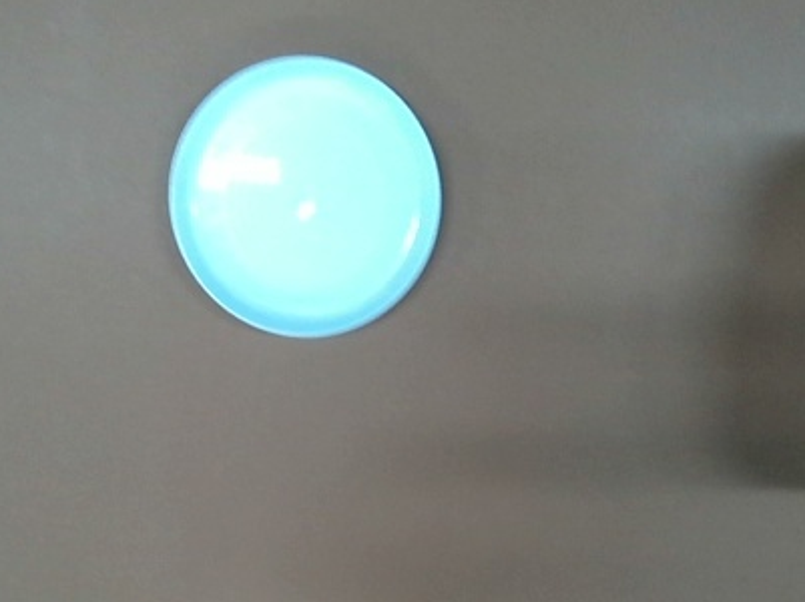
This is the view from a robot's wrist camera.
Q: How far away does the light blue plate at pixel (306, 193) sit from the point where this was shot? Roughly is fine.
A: Looks like 54 cm.
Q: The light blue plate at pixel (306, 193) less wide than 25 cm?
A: Yep.
